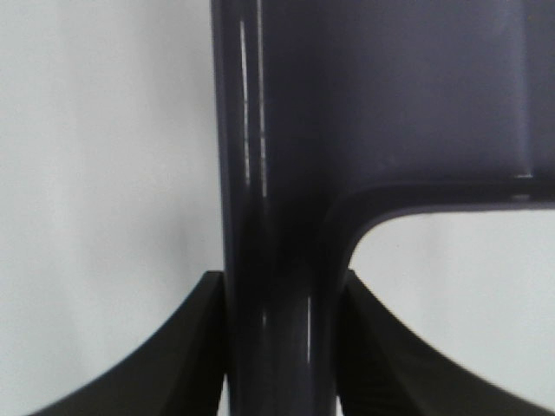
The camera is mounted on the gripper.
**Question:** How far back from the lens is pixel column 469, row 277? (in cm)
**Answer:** 23.4 centimeters, roughly.

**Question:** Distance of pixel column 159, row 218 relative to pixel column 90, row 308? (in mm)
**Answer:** I'd say 54 millimeters.

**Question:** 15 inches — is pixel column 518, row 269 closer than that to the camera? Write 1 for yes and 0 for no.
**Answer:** 1

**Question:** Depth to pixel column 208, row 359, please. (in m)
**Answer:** It's about 0.091 meters away.

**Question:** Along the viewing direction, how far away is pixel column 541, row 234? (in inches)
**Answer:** Somewhere near 9.4 inches.

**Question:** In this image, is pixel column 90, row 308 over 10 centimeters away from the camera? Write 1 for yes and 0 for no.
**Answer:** 1

